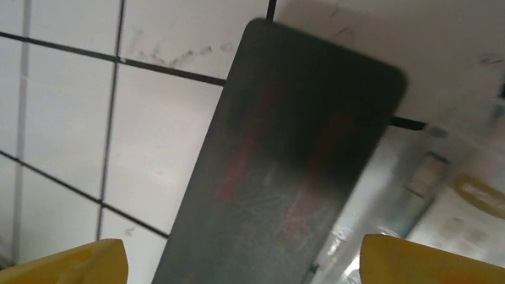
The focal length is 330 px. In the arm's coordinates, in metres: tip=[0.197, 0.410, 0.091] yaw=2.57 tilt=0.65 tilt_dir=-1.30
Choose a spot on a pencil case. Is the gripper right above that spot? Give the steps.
Pencil case: at (285, 197)
Where the gripper would land: (308, 205)
Error right in the image: about -0.010 m
Error up in the image: about 0.003 m
Image right, in the arm's axes = (cos(yaw), sin(yaw)) = (cos(2.57), sin(2.57)) = (-0.841, 0.541)
Image up, in the arm's axes = (-sin(yaw), cos(yaw)) = (-0.541, -0.841)
Move = error right * image right + error up * image up = -0.010 * (-0.841, 0.541) + 0.003 * (-0.541, -0.841) = (0.007, -0.008) m
Goal = tip + move = (0.197, 0.410) + (0.007, -0.008) = (0.204, 0.402) m
Distance to move = sqrt(0.007^2 + (-0.008)^2) = 0.011 m
Lined up (within 0.02 m)? 0.011 < 0.02, so yes
